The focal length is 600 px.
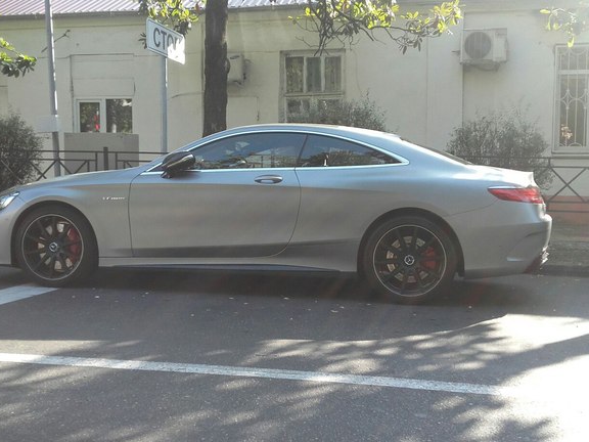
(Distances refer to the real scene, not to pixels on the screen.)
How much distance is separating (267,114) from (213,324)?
360 inches

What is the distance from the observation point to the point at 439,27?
9890 mm

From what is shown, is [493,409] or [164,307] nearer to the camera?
[493,409]

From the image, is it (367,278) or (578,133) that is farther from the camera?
(578,133)

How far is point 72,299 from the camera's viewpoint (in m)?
5.62

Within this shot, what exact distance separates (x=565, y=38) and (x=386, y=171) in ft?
27.7

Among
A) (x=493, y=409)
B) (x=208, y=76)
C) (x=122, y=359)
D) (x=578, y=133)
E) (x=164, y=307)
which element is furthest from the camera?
(x=578, y=133)

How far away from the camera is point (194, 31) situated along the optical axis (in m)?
13.6

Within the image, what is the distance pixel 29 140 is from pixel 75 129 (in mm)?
4552

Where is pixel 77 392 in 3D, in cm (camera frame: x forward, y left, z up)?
(344, 124, -98)

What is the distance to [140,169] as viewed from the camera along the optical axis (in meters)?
5.86

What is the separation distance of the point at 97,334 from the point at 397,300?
101 inches

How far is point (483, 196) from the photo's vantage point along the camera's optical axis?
5175mm

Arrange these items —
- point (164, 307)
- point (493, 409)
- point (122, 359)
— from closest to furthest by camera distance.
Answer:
point (493, 409), point (122, 359), point (164, 307)

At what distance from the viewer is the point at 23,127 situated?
10071 mm

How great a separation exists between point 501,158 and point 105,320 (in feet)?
22.1

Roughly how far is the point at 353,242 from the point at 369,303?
1.96ft

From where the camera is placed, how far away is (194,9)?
40.0ft

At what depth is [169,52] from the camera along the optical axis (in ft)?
26.1

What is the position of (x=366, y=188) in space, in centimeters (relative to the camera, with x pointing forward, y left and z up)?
(538, -65, 29)

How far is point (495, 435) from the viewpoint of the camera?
2914 millimetres

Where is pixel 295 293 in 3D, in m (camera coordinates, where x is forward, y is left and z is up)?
(5.96, -0.01, -0.72)
